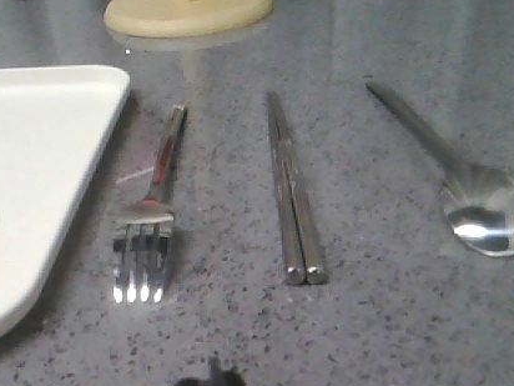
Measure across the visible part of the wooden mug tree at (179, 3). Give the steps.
Actual size ≈ 14.5 cm
Endpoints: (110, 3), (271, 3)
Size in pixels = 271 − 110 = 161 px
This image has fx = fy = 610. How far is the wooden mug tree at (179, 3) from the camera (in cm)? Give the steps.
Depth = focal length × actual size ÷ size in pixels = 610 × 14.5 ÷ 161 = 54.9 cm
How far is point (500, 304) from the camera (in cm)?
20.8
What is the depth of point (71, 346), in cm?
20.8
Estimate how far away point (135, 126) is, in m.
0.357
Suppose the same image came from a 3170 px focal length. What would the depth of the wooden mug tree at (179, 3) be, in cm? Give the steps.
Depth = focal length × actual size ÷ size in pixels = 3170 × 14.5 ÷ 161 = 285.5 cm
